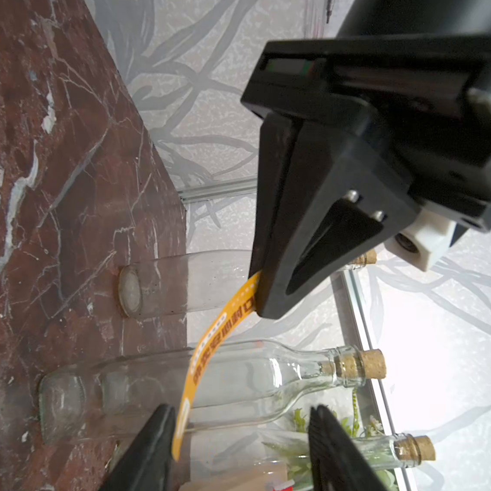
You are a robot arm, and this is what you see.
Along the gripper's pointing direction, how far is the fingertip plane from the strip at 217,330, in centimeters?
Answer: 3.0
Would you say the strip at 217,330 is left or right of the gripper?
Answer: left
